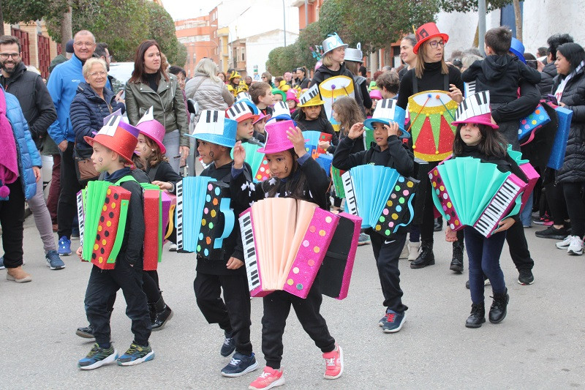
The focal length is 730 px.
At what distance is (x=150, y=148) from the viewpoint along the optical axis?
570cm

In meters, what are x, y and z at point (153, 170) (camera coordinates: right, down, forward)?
(-1.10, -0.19, 5.77)

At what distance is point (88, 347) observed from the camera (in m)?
5.41

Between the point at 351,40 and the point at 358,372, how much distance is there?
39.1m

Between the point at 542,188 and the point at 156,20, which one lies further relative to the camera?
the point at 156,20

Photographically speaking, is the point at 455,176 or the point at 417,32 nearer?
the point at 455,176

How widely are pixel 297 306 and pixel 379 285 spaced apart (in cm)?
253

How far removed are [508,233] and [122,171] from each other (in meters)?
3.41

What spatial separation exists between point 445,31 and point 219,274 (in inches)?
1320

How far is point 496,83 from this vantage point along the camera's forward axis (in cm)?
714

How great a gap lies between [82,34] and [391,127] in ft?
15.2

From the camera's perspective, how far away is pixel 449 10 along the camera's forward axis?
30719mm

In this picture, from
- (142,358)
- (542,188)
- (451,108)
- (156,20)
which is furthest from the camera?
(156,20)

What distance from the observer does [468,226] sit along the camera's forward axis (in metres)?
5.46

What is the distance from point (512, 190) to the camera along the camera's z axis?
519 cm

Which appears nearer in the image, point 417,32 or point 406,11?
point 417,32

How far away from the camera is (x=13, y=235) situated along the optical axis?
285 inches

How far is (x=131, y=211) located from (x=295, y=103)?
26.9 feet

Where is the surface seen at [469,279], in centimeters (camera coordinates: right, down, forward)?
(136, 64, 558)

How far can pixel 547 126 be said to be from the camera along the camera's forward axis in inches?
289

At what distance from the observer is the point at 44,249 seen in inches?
328

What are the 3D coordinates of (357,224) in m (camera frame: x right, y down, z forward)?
(0.38, 0.17, 4.24)

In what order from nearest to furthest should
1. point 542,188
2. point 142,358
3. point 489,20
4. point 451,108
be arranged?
1. point 142,358
2. point 451,108
3. point 542,188
4. point 489,20
